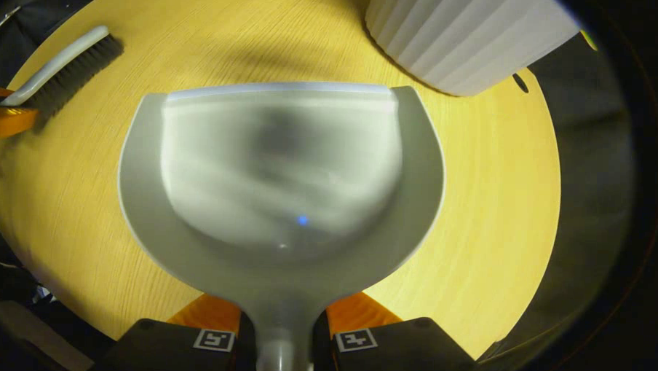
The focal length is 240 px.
[INFO] the white dustpan seen at column 282, row 173 z-depth: 0.156 meters.
[INFO] the white dustpan seen at column 282, row 173–the spot at pixel column 310, row 227 distance: 0.046 meters.
[INFO] the spot at pixel column 287, row 223 observed depth: 0.152 meters.
[INFO] the spot at pixel column 286, row 200 compared to the spot at pixel column 454, row 148, nearer: The spot at pixel column 286, row 200.
[INFO] estimated depth of the spot at pixel column 310, row 227: 0.154 meters.
[INFO] the spot at pixel column 454, row 148–the spot at pixel column 287, row 223 distance: 0.169 meters.
[INFO] lens-to-spot at pixel column 119, row 311 distance: 0.107 meters.
[INFO] the spot at pixel column 90, row 179–the spot at pixel column 286, row 200 distance: 0.177 meters.
